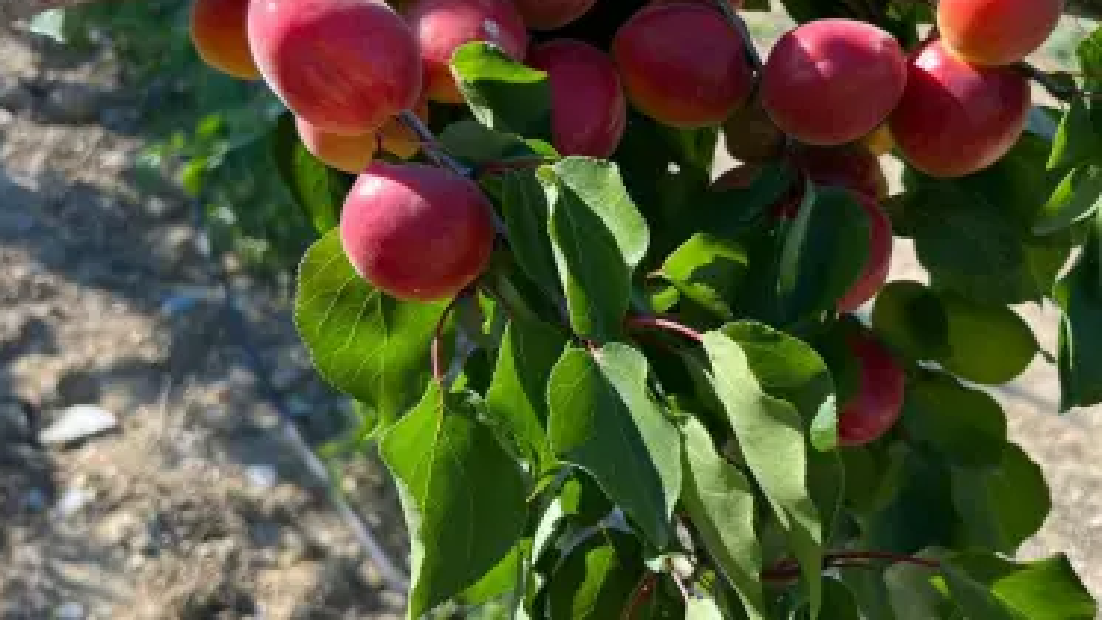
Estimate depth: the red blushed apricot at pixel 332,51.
about 70.8 cm
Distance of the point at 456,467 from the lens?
about 70.2 cm
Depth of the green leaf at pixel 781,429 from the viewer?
about 67.2 cm
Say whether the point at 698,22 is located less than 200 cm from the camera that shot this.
yes
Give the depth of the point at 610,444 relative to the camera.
about 66.3 cm
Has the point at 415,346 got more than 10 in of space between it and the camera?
yes
